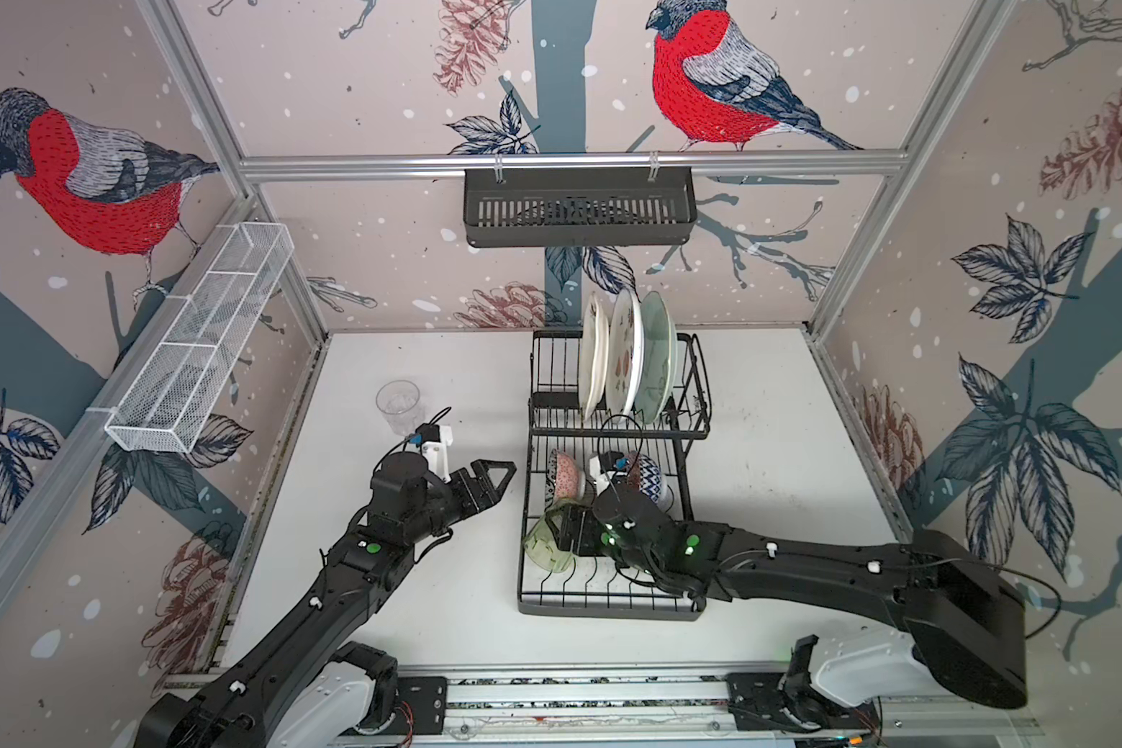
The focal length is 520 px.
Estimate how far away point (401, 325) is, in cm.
127.5
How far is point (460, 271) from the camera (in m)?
1.162
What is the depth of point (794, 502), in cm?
95.2
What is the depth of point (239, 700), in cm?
43.1
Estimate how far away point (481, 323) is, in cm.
126.9
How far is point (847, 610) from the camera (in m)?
0.490
